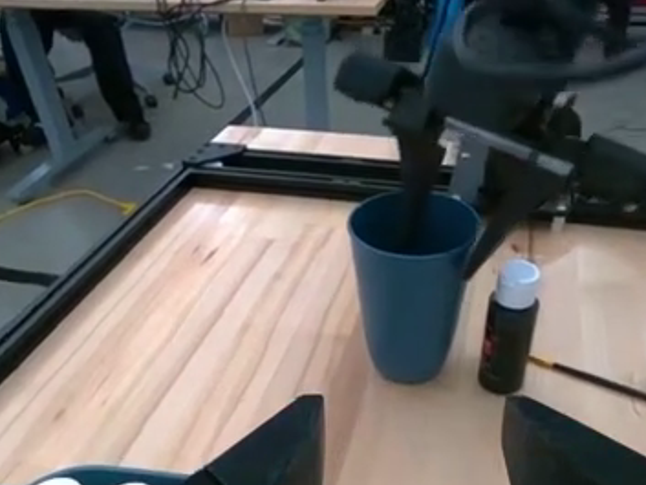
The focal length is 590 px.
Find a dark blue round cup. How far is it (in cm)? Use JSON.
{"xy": [409, 282], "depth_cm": 36.3}
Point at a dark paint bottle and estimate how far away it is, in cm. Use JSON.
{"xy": [511, 321], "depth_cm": 38.8}
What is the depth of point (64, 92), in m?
3.191
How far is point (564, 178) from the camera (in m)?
0.318
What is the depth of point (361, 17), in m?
1.755
